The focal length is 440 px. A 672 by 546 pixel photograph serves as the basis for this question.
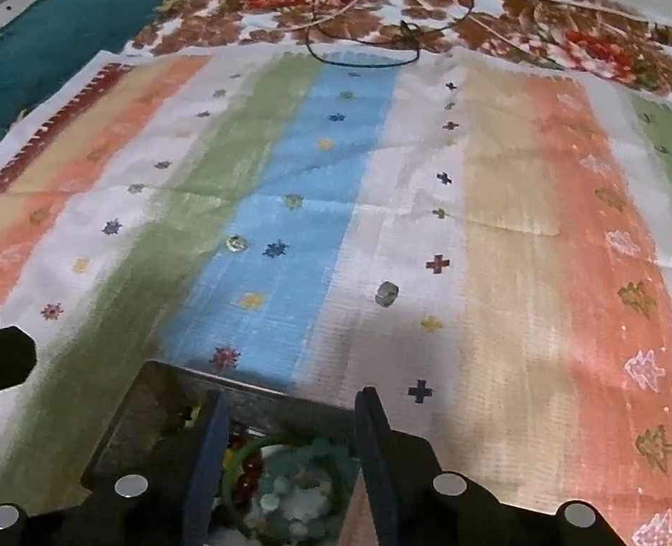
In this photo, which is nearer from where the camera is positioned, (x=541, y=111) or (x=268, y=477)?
(x=268, y=477)

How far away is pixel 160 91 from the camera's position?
646mm

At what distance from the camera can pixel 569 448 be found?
24.9 cm

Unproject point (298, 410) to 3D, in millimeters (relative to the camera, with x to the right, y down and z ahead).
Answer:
(-20, 75, 230)

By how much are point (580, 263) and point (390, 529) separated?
0.354m

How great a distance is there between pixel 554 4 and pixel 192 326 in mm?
919

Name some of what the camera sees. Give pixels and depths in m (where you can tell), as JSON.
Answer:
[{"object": "tray", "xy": [186, 386], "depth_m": 0.250}, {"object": "green bangle", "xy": [226, 489]}, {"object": "pale bead bracelet", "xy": [300, 493]}]

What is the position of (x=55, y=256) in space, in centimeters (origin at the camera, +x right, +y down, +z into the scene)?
(-29.6, -2.1, 39.8)

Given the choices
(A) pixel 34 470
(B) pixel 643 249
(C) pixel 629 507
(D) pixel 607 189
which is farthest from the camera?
(D) pixel 607 189

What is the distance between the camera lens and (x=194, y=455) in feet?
0.270

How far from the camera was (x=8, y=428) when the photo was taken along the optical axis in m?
0.263

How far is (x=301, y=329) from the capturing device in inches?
12.93

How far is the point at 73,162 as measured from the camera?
529mm

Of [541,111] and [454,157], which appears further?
[541,111]

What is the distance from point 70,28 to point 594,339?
1.066 meters

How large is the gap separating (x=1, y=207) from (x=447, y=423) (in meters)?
0.611

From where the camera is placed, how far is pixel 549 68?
632 millimetres

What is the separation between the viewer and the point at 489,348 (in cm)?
30.5
